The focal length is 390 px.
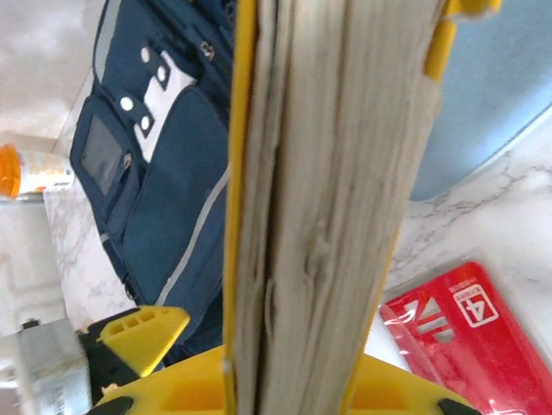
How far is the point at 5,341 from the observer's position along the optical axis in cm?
19.6

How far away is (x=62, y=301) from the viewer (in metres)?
0.873

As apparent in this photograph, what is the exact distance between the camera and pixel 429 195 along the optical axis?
9.23 inches

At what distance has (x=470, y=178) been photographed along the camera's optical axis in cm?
23.6

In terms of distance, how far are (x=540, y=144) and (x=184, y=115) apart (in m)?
0.266

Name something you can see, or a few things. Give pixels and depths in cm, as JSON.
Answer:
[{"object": "pencil case", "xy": [520, 80], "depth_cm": 18.7}]

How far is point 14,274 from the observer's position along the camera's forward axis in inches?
33.15

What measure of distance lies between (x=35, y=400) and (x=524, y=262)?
0.884 feet

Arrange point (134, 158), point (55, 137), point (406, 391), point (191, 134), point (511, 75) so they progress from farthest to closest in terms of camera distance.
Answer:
point (55, 137)
point (134, 158)
point (191, 134)
point (511, 75)
point (406, 391)

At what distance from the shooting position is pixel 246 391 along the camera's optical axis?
2.25 inches

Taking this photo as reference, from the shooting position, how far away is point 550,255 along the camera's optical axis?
0.208 metres

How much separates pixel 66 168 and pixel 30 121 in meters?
0.103

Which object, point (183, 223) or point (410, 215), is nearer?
point (410, 215)

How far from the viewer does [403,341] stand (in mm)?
264

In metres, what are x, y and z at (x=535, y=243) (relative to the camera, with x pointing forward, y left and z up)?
(0.213, -0.148, -0.020)

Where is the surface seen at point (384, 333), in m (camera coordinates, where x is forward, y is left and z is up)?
(0.283, -0.081, -0.094)

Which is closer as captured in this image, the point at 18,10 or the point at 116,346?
the point at 116,346

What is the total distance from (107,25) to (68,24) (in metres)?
0.168
